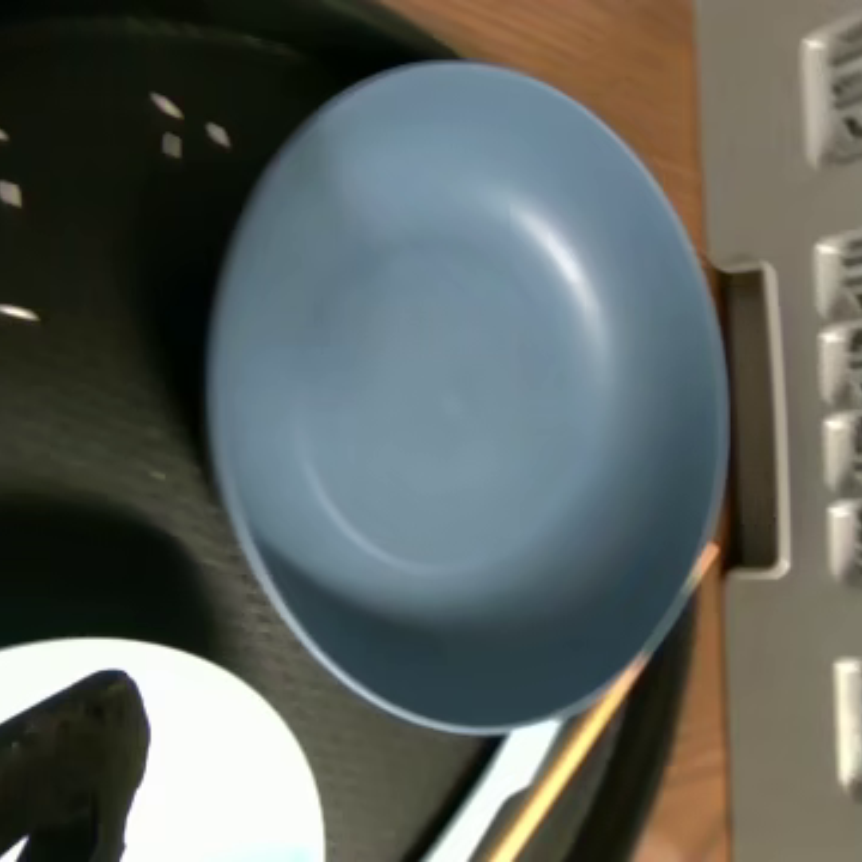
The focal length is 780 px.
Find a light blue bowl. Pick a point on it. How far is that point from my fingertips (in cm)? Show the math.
Where the fingertips would meet: at (508, 706), depth ≈ 9.5 cm
Light blue bowl: at (470, 381), depth ≈ 28.3 cm
Ahead = object depth − fingertip depth = 28.3 − 9.5 = 18.8 cm
Right of the fingertips ≈ -1.6 cm
Down from the fingertips ≈ -5.2 cm
Straight-line distance = √(ahead² + right² + down²) = √(18.8² + (-1.6)² + (-5.2)²) = 19.6 cm
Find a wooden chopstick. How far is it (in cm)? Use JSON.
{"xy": [544, 791], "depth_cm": 28.5}
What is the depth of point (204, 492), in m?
0.220
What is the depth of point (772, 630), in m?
0.370
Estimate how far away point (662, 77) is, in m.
0.379
